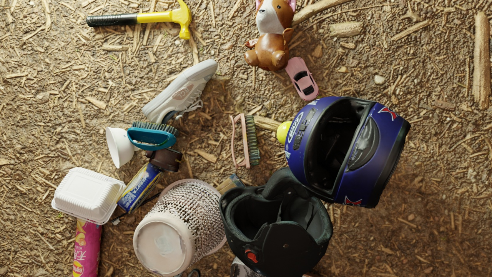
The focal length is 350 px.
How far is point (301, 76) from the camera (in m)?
0.90
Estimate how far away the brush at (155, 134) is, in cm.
92.4
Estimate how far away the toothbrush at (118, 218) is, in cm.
101.5
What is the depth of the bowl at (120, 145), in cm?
98.0
